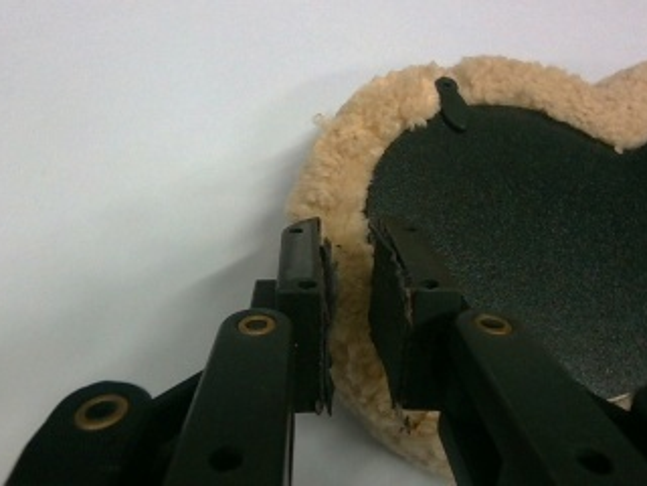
Find the real distance, not the image one, between the point at column 19, row 98 and the point at column 379, row 357.
1) 3.2 inches
2) 6.2 inches
Answer: 2) 6.2 inches
Find the real distance, not the image one, between the point at column 536, row 237 and the point at column 178, row 132.
1) 4.8 inches
2) 3.1 inches
Answer: 1) 4.8 inches
Find the real distance, not the image one, between the point at column 478, row 282 and the point at column 645, row 254.
1) 2.1 inches
2) 3.0 inches
Answer: 1) 2.1 inches
How far from the camera would you say the point at column 536, row 237 is?
1) 2.4 inches
2) 5.0 inches
Answer: 2) 5.0 inches
